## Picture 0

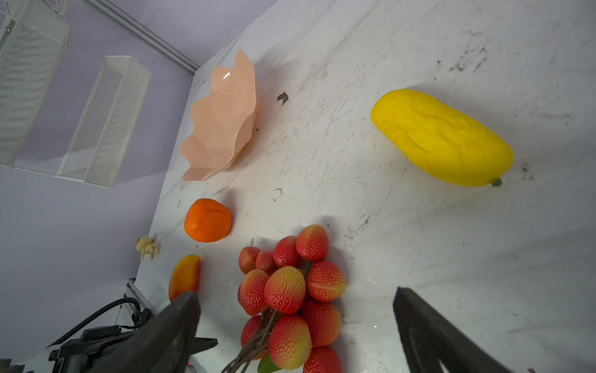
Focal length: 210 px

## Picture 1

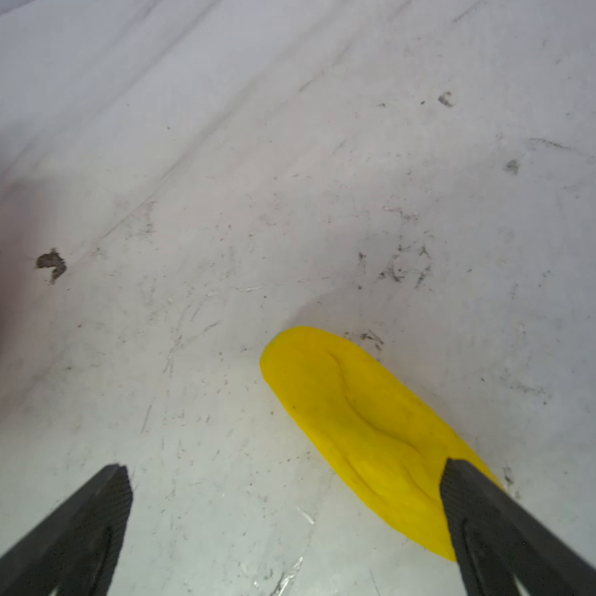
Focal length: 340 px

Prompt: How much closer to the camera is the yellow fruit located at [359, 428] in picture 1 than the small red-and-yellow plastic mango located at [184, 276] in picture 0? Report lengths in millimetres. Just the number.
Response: 234

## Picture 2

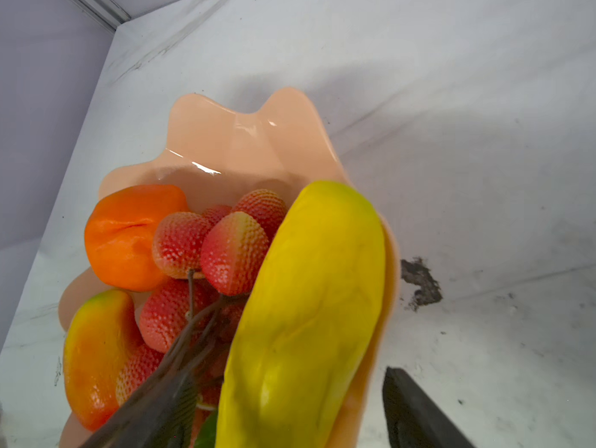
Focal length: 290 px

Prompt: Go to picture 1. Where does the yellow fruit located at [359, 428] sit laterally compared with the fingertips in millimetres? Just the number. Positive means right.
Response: 33

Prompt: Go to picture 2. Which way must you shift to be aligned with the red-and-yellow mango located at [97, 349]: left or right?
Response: left

